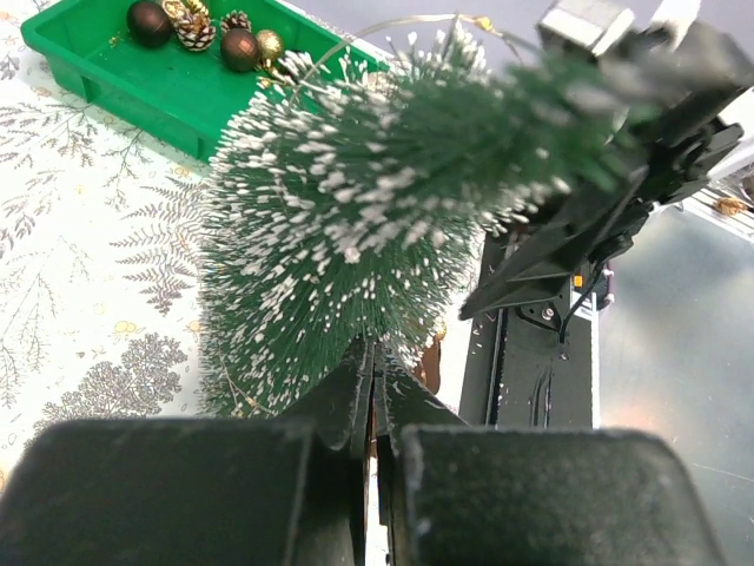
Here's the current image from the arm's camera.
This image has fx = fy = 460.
- Could you tell me the width of the copper ball ornament near (x=239, y=47)? Say it as you would aloud.
- Five centimetres.
- Report the point-to-point distance between the pinecone near (x=194, y=30) and the tray near (x=177, y=93). Say it as you would aloud.
- Eight centimetres.
